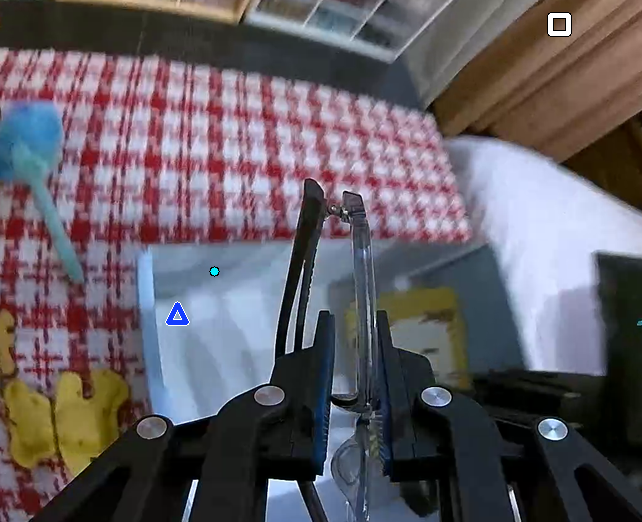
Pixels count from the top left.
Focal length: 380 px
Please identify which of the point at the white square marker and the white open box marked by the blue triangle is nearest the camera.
white open box marked by the blue triangle
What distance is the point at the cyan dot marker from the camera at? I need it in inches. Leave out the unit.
7.0
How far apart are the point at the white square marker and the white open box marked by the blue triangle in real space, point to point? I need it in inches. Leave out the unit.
43.8
